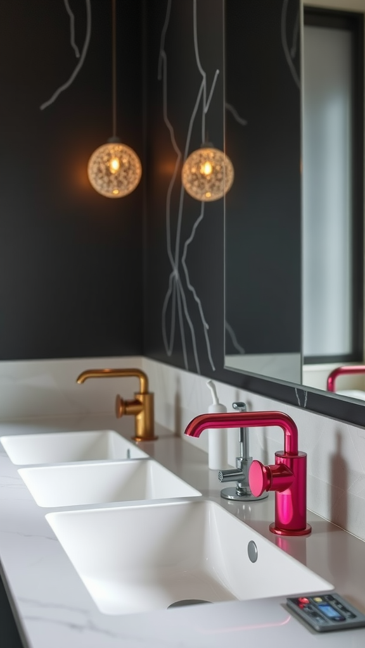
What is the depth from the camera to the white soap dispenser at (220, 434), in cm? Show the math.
Edges: (214, 383), (215, 470)
Physical span across the view ~ 21.1 cm
Span in pixels = sqrt((215 - 214)**2 + (470 - 383)**2) = 87 px
Focal length ~ 730 px
Depth = focal length * physical span / span in pixels = 730 * 21.1 / 87 = 177.0 cm
